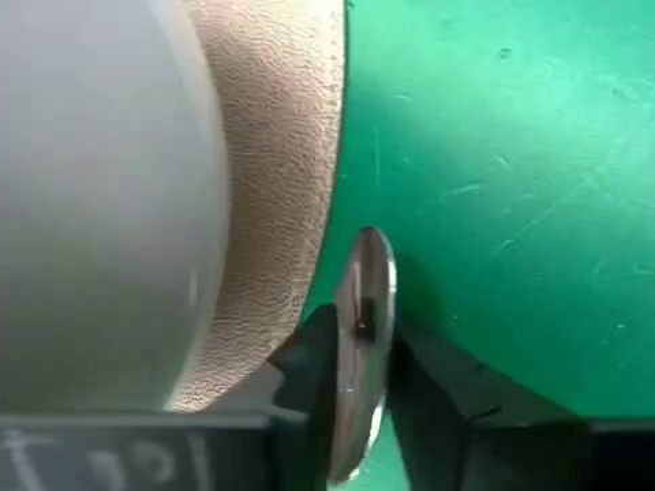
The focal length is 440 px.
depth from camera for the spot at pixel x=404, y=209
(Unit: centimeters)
10.7 cm

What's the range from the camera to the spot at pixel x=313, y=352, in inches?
3.0 in

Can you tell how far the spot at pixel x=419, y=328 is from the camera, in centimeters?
9.0 cm

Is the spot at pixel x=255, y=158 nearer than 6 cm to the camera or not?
no

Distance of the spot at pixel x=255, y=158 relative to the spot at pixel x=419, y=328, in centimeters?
6.1 cm

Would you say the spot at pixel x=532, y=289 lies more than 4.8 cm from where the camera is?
yes

